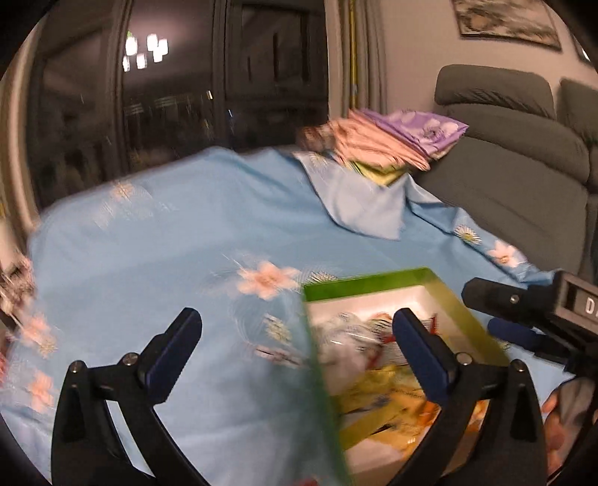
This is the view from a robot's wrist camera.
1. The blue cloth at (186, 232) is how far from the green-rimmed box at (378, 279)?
That's roughly 43.1 centimeters.
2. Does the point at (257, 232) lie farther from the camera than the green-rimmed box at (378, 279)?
Yes
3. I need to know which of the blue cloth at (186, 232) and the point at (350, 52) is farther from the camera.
The more distant is the point at (350, 52).
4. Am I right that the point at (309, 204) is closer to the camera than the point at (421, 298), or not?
No
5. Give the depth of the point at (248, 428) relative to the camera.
Around 17.1 centimeters.
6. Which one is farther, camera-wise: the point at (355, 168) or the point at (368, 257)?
The point at (355, 168) sits farther back.
